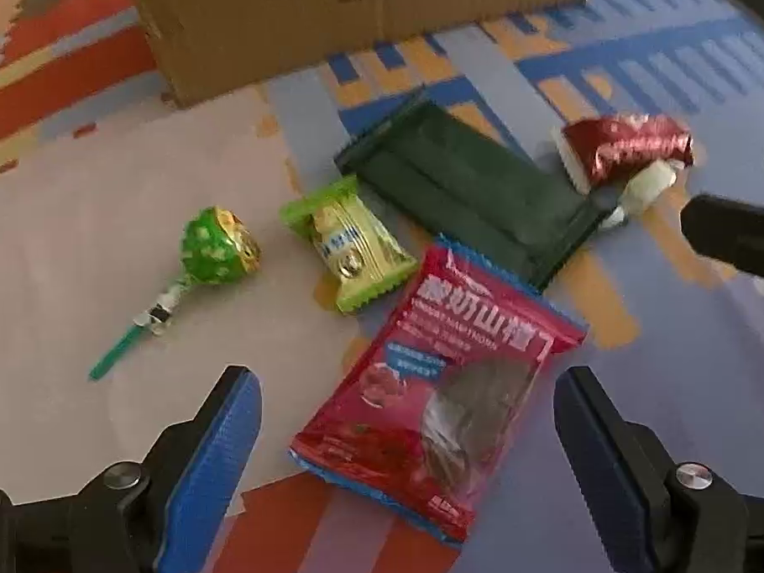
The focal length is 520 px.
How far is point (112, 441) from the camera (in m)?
0.141
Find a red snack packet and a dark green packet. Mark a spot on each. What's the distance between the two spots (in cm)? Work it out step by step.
Red snack packet: pixel (415, 430), depth ≈ 13.1 cm
Dark green packet: pixel (447, 176), depth ≈ 18.4 cm
Gap in the image plane ≈ 7.5 cm
Depth gap = 18.4 - 13.1 = 5.3 cm
Straight-line distance = √(gap in the image plane² + depth gap²) = √(7.5² + 5.3²) = 9.2 cm
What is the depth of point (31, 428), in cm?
14.1
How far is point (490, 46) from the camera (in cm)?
24.1
